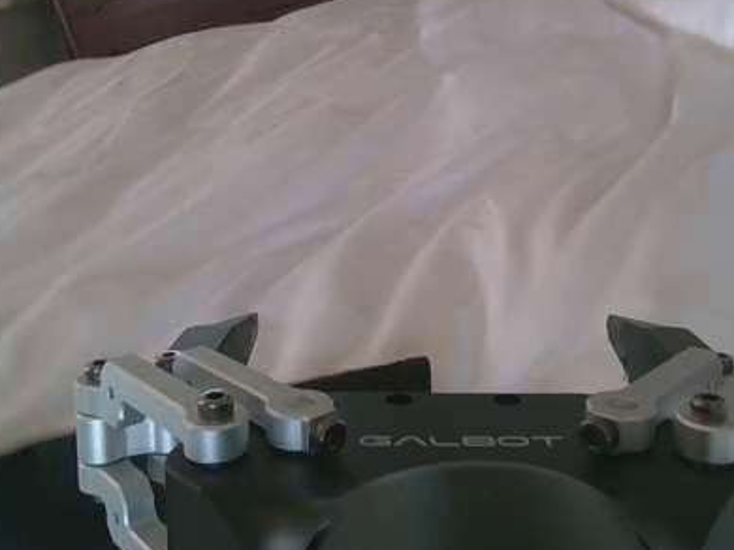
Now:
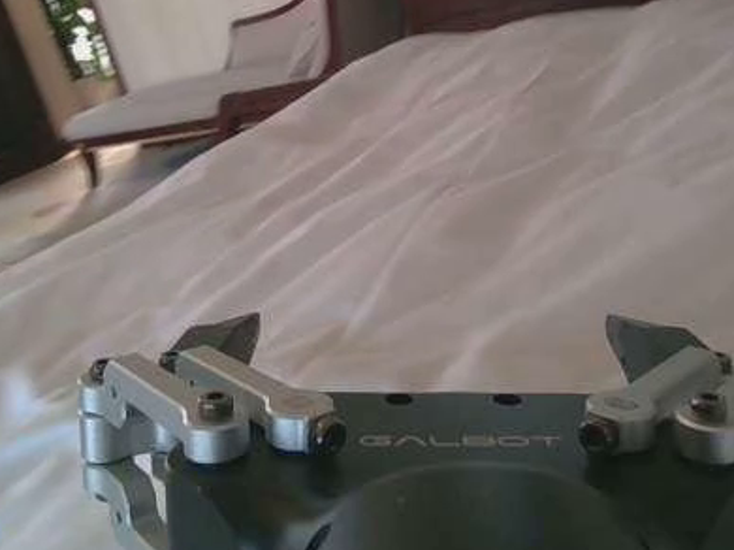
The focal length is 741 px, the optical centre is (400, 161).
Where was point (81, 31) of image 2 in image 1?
out of view
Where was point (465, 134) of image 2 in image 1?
[91, 134]
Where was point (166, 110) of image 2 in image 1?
out of view
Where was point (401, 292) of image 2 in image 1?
out of view
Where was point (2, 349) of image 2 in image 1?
out of view
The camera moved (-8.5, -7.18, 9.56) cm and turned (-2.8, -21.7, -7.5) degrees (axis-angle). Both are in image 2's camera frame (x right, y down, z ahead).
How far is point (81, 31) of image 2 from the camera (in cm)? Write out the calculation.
Same point in image 1: out of view, so can't triangulate
Depth ≈ 509.0 cm
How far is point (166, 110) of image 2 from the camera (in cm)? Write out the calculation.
Same point in image 1: out of view, so can't triangulate
Depth ≈ 357.6 cm
